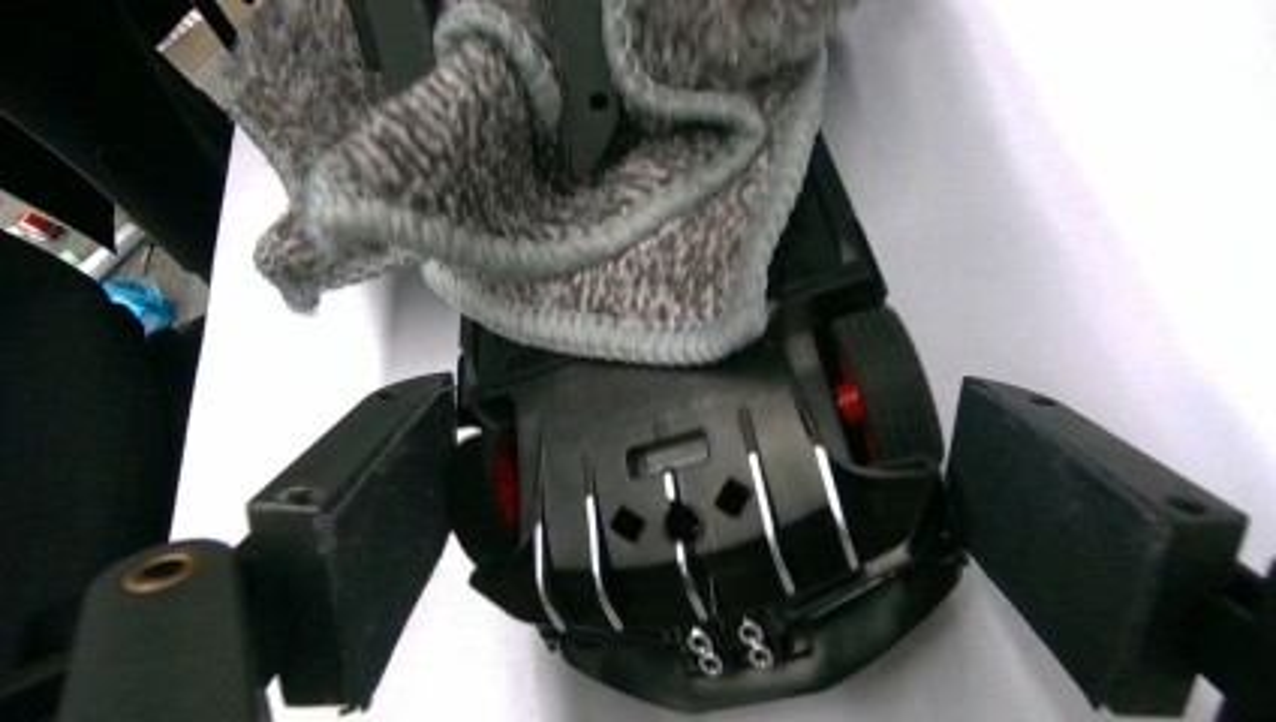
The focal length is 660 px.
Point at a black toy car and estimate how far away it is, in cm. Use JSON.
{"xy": [696, 512], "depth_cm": 8.5}
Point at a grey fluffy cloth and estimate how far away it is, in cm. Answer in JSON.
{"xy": [603, 266], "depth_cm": 9.8}
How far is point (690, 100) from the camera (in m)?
0.097
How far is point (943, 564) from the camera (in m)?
0.086
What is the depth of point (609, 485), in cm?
8.8
